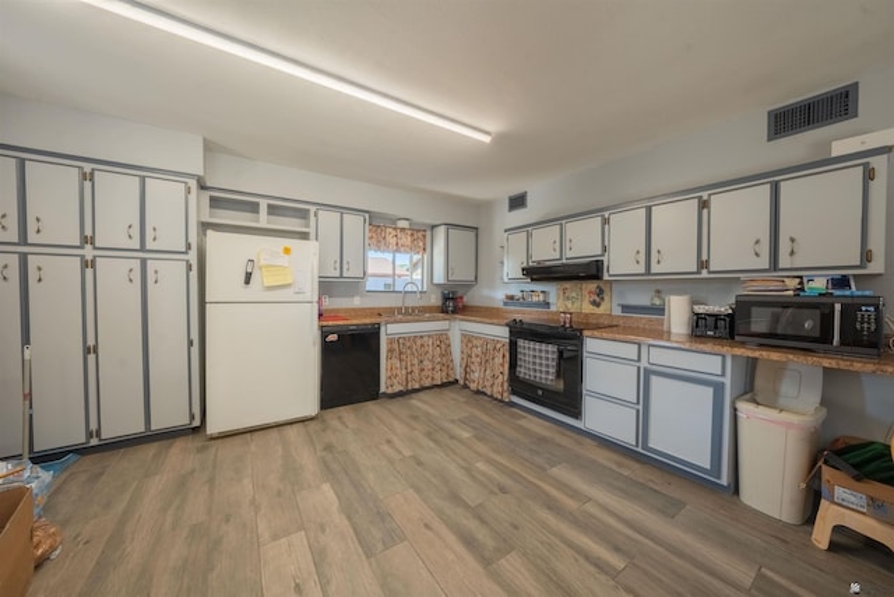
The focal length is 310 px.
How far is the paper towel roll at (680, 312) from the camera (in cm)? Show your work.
Edge pixels: (678, 295), (678, 335)
Actual span ≈ 32.6 cm
Apparent span = 335 - 295 = 40 px
Depth = focal length · actual span / apparent span = 310 · 32.6 / 40 = 252.7 cm
